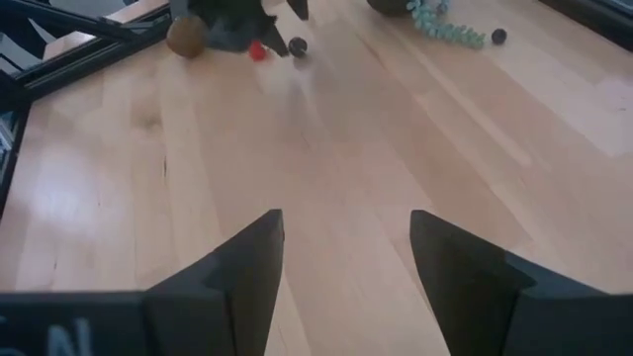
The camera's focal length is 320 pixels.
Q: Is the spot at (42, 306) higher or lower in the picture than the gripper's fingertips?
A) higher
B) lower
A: B
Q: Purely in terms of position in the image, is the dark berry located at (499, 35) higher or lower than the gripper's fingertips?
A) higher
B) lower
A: A
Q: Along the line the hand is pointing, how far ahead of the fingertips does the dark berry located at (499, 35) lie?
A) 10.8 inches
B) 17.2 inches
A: A
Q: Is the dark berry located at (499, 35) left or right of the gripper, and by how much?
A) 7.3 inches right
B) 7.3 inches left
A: A
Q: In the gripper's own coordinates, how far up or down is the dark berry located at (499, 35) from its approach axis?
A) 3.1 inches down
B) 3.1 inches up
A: B
